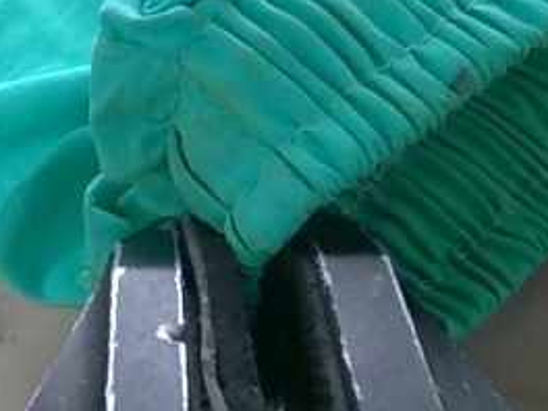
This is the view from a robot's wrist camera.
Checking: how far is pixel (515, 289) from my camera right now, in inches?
It's 4.2 in away.

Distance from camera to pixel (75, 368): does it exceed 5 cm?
Yes.

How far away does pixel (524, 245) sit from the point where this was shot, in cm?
It's 11.0 cm away.

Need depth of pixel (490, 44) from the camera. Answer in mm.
I'd estimate 83 mm.

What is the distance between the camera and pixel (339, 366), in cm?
Around 6.7 cm.

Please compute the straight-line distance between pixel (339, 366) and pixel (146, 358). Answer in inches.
They're about 0.6 in apart.

